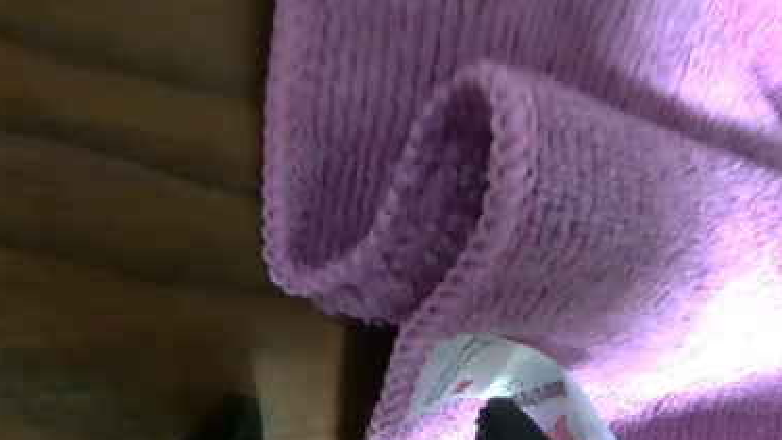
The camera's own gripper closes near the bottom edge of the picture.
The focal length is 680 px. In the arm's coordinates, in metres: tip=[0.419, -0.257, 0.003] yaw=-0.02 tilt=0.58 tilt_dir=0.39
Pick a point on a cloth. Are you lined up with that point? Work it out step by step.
Cloth: at (758, 286)
Going straight down, the gripper lands at: (355, 430)
Gap right in the image ≈ 0.053 m
Gap up in the image ≈ 0.020 m
Image right, in the arm's axes = (cos(yaw), sin(yaw)) = (cos(-0.02), sin(-0.02)) = (1.000, -0.020)
Image up, in the arm's axes = (-sin(yaw), cos(yaw)) = (0.020, 1.000)
Move = gap right · image right + gap up · image up = 0.053 · (1.000, -0.020) + 0.020 · (0.020, 1.000) = (0.053, 0.019) m
Target = tip + move = (0.419, -0.257) + (0.053, 0.019) = (0.472, -0.238) m
Distance to move = √(0.053² + 0.019²) = 0.056 m
Lined up (within 0.02 m)? 0.056 ≥ 0.02, so no
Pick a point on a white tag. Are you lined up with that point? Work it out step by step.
White tag: at (478, 368)
Going straight down, the gripper lands at: (355, 430)
Gap right in the image ≈ 0.014 m
Gap up in the image ≈ 0.011 m
Image right, in the arm's axes = (cos(yaw), sin(yaw)) = (cos(-0.02), sin(-0.02)) = (1.000, -0.020)
Image up, in the arm's axes = (-sin(yaw), cos(yaw)) = (0.020, 1.000)
Move = gap right · image right + gap up · image up = 0.014 · (1.000, -0.020) + 0.011 · (0.020, 1.000) = (0.014, 0.011) m
Target = tip + move = (0.419, -0.257) + (0.014, 0.011) = (0.433, -0.246) m
Distance to move = √(0.014² + 0.011²) = 0.018 m
Lined up (within 0.02 m)? 0.018 < 0.02, so yes
